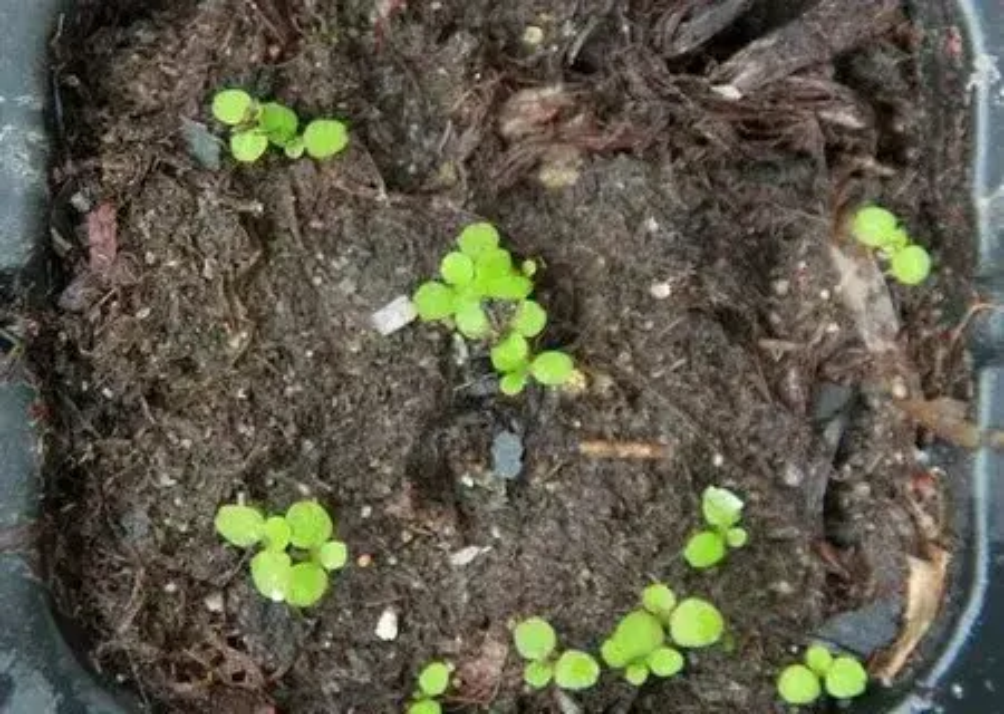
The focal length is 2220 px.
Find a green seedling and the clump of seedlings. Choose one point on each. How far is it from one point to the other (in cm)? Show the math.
Green seedling: pixel (273, 128), depth ~ 17.6 cm
Clump of seedlings: pixel (494, 309), depth ~ 17.7 cm
Difference across the image ~ 2.3 cm
Depth difference = 17.7 - 17.6 = 0.1 cm
Straight-line distance = sqrt(difference across the image**2 + depth difference**2) = sqrt(2.3**2 + 0.1**2) = 2.3 cm
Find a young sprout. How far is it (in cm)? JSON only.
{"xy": [277, 545], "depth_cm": 17.3}
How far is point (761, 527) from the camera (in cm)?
17.8
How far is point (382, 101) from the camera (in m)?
0.181
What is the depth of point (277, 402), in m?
0.177
